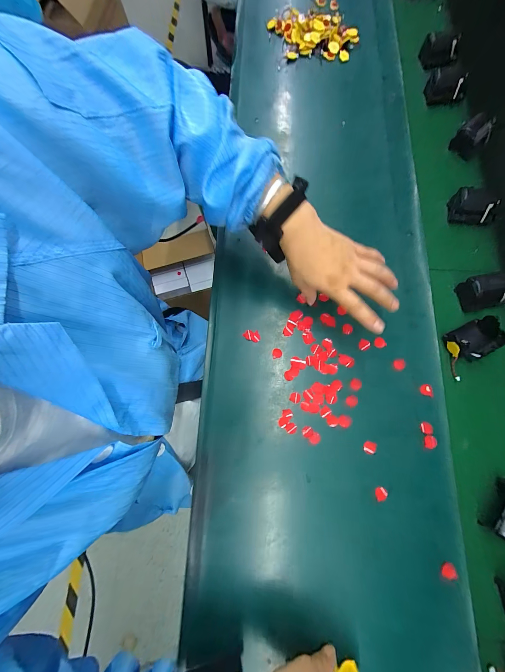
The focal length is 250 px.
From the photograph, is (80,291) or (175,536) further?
(175,536)

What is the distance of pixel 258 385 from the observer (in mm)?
385

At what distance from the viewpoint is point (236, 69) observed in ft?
2.05

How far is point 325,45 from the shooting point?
550mm

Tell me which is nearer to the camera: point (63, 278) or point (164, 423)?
point (63, 278)

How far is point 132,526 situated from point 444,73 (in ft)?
3.50

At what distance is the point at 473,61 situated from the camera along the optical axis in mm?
834

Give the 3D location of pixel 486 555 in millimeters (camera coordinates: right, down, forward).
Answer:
(313, 294, 336)

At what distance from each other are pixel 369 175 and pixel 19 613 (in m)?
0.77

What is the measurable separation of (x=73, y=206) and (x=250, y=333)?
0.27 m

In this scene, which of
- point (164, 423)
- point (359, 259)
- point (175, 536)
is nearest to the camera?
point (164, 423)

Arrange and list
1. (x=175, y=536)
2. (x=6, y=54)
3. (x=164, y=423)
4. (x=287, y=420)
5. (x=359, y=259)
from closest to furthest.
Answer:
(x=6, y=54) < (x=164, y=423) < (x=359, y=259) < (x=287, y=420) < (x=175, y=536)

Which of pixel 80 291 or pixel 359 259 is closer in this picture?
pixel 80 291

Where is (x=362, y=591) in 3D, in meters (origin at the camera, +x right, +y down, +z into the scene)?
(0.142, 0.330, 0.325)

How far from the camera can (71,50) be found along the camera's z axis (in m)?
0.19

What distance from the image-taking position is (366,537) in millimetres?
338

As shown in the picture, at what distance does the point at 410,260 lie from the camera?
17.03 inches

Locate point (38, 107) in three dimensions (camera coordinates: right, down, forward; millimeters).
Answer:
(-140, -149, 164)

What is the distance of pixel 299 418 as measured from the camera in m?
0.37

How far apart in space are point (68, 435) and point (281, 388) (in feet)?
0.86

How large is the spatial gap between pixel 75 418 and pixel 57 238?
0.499ft

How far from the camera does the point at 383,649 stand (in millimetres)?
305

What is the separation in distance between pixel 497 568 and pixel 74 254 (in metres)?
0.60
